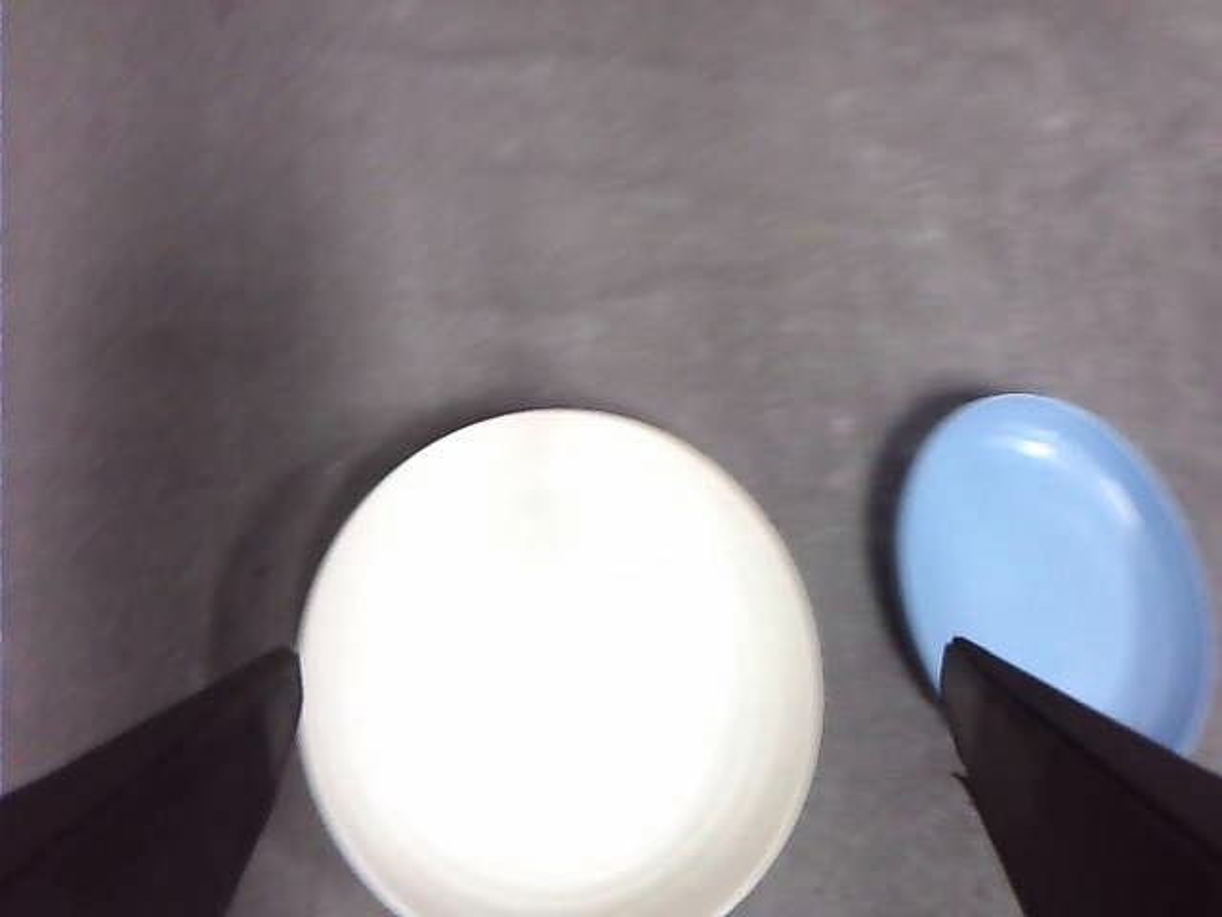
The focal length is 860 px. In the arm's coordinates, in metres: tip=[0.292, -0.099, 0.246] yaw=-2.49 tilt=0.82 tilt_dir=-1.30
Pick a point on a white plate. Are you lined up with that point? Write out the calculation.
White plate: at (562, 660)
Where the gripper would land if lowered vertically: (406, 758)
Offset right in the picture ≈ 0.058 m
Offset up in the picture ≈ 0.039 m
Picture right, in the arm's axes = (cos(yaw), sin(yaw)) = (cos(-2.49), sin(-2.49)) = (-0.795, -0.606)
Picture up, in the arm's axes = (-sin(yaw), cos(yaw)) = (0.606, -0.795)
Move = offset right × picture right + offset up × picture up = 0.058 × (-0.795, -0.606) + 0.039 × (0.606, -0.795) = (-0.022, -0.066) m
Target = tip + move = (0.292, -0.099) + (-0.022, -0.066) = (0.270, -0.165) m
Distance to move = √((-0.022)² + (-0.066)²) = 0.070 m
Lined up (within 0.02 m)? 0.070 ≥ 0.02, so no
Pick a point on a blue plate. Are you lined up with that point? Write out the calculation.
Blue plate: at (1049, 566)
Where the gripper would land if lowered vertically: (406, 758)
Offset right in the picture ≈ 0.319 m
Offset up in the picture ≈ 0.100 m
Picture right, in the arm's axes = (cos(yaw), sin(yaw)) = (cos(-2.49), sin(-2.49)) = (-0.795, -0.606)
Picture up, in the arm's axes = (-sin(yaw), cos(yaw)) = (0.606, -0.795)
Move = offset right × picture right + offset up × picture up = 0.319 × (-0.795, -0.606) + 0.100 × (0.606, -0.795) = (-0.193, -0.273) m
Target = tip + move = (0.292, -0.099) + (-0.193, -0.273) = (0.099, -0.372) m
Distance to move = √((-0.193)² + (-0.273)²) = 0.334 m
Lined up (within 0.02 m)? 0.334 ≥ 0.02, so no
